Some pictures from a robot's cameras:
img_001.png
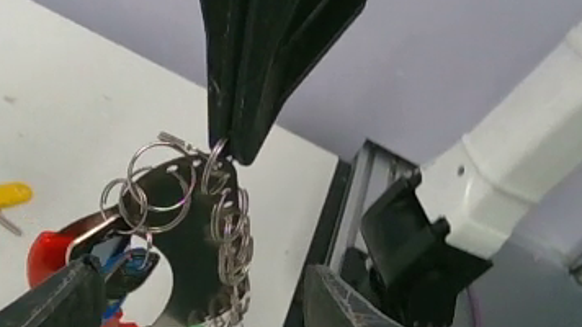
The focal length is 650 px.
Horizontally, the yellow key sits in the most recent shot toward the left.
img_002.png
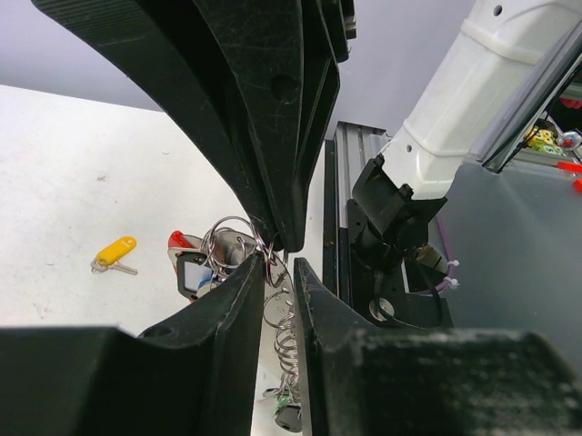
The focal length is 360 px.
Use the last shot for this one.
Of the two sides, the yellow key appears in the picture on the left.
